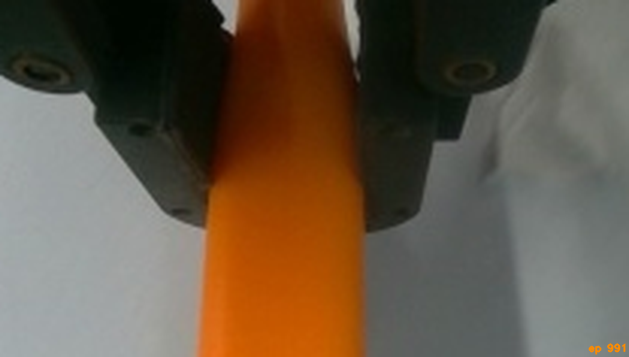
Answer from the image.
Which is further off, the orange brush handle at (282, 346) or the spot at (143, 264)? The spot at (143, 264)
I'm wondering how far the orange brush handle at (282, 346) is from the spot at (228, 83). Roughly 0.038 meters
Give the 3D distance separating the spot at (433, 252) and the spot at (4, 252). Roughly 0.117 meters
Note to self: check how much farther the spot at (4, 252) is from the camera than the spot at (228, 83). Roughly 0.088 meters
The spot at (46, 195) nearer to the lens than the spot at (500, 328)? No
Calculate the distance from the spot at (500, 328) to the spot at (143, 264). Roughly 0.089 meters
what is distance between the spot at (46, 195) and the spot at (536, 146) Roughly 0.127 meters
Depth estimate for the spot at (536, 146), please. Roughly 0.138 meters
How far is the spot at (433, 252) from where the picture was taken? Roughly 0.143 meters
